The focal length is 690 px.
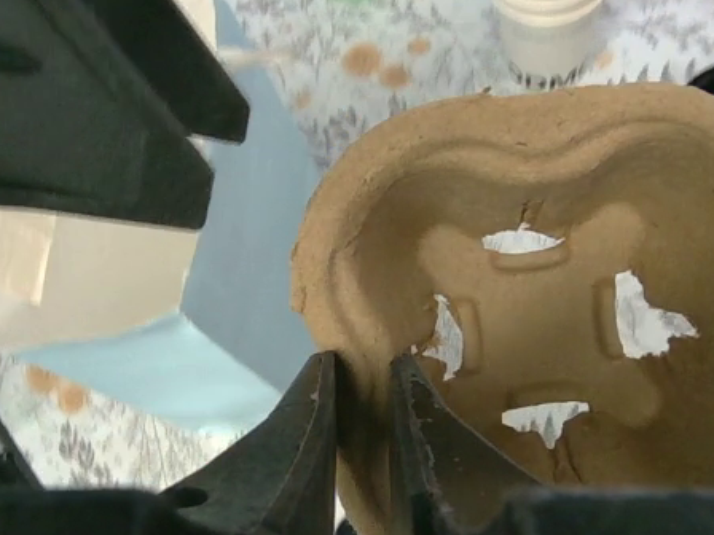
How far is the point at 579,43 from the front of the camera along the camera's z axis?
0.535 metres

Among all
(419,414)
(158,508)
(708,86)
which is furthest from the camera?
(708,86)

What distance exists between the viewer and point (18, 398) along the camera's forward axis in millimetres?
605

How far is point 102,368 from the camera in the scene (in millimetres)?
360

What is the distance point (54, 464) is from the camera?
1.887ft

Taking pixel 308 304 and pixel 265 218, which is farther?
pixel 265 218

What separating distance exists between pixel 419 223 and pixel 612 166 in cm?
4.3

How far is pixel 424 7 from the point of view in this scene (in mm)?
670

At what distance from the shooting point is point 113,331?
29.9cm

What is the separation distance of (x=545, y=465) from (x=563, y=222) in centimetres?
5.9

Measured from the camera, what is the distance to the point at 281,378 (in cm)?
43.1

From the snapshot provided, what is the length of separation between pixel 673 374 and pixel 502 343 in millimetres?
41

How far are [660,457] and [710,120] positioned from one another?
0.256ft

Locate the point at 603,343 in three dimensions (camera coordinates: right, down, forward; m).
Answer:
(0.062, 0.019, 0.170)

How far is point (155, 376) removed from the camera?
0.378 metres

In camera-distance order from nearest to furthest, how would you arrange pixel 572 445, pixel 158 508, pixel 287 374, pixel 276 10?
pixel 158 508 < pixel 572 445 < pixel 287 374 < pixel 276 10

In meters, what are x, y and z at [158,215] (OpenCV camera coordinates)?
(-0.035, -0.009, 0.121)

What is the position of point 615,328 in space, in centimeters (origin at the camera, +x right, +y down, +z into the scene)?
(6.5, 1.5, 17.0)

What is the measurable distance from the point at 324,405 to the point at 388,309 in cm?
4.4

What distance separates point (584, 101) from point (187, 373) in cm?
29.3

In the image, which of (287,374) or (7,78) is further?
(287,374)

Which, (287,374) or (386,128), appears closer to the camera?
(386,128)

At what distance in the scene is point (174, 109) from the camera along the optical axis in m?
0.196
